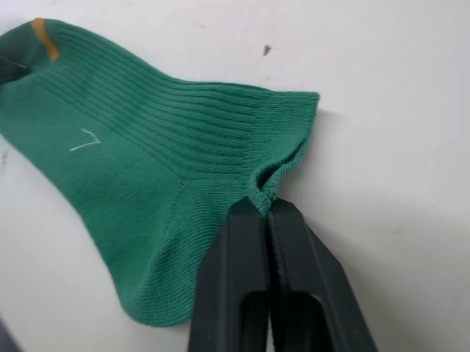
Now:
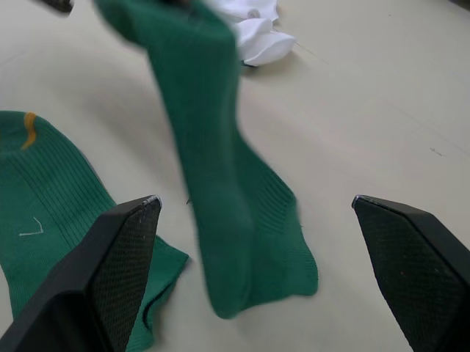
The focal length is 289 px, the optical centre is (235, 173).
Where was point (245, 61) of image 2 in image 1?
out of view
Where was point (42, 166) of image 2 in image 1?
[74, 76]
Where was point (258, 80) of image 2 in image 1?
out of view
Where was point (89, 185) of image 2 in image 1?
[138, 72]
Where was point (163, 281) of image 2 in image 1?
[294, 139]
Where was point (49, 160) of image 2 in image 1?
[80, 67]
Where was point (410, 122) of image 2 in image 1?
out of view
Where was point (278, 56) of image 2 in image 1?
out of view
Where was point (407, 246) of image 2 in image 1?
on the gripper
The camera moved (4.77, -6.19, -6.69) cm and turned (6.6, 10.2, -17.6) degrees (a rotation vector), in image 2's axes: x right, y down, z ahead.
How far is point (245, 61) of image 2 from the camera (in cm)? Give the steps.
In image 1: out of view, so can't triangulate
Estimated depth ≈ 28.9 cm
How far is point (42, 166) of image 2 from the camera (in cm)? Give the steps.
In image 1: (74, 76)
Lens distortion: small
With the camera's turn undone = (74, 76) rotated by (-6.6, -10.2, 17.6) degrees = (45, 48)
Shift in y = 48 − 166 = -118 px
Pixels from centre = 48 − 173 = -125 px
Depth = (focal length × move down − pixels from centre × move ahead) ÷ shift = (289 × (-6.19) − (-125) × (-6.69)) ÷ (-118) = (-1788.91 − 836.25) ÷ (-118) = -2625.16 ÷ (-118) = 22.2 cm
